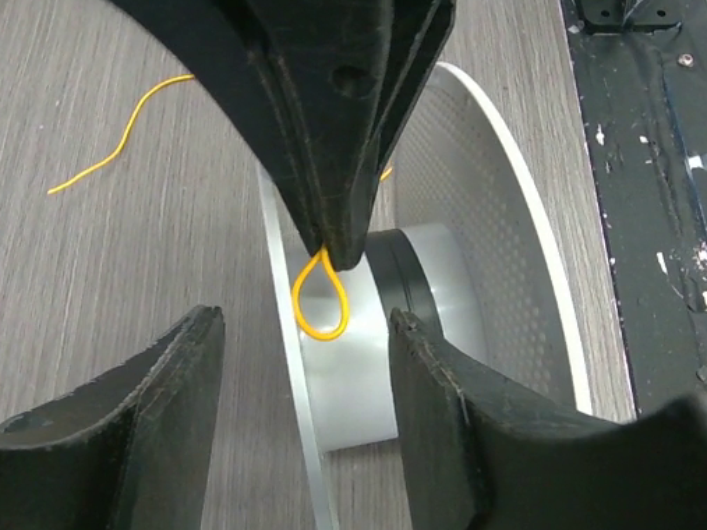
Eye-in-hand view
Which is more close to camera, the point at <667, 70> or the point at <184, 442>? Answer in a sentence.

Pretty sure it's the point at <184, 442>.

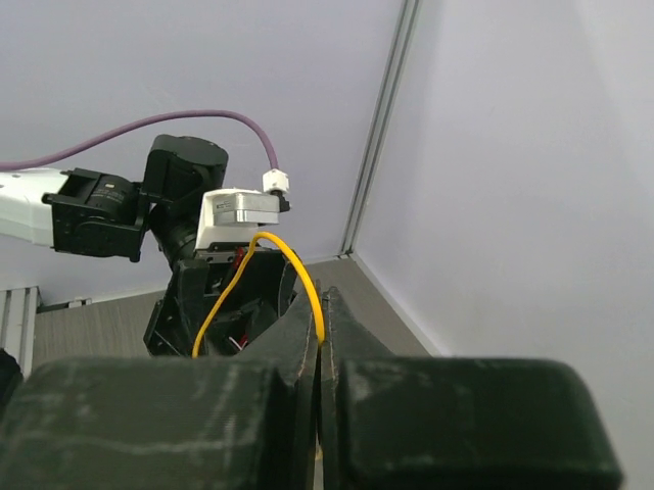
Which is more close to camera, the point at <162, 94> or the point at <389, 121>? Answer in a sentence.

Pretty sure it's the point at <162, 94>.

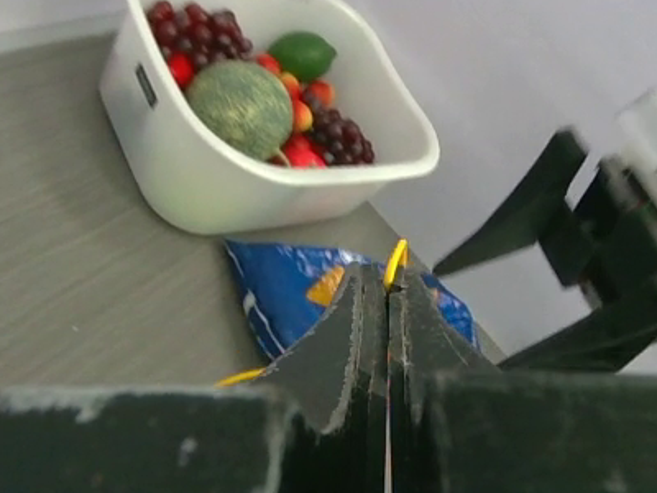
Which is more close to camera, the point at <230, 347> or the point at <255, 55>? Answer in a sentence.

Pretty sure it's the point at <230, 347>.

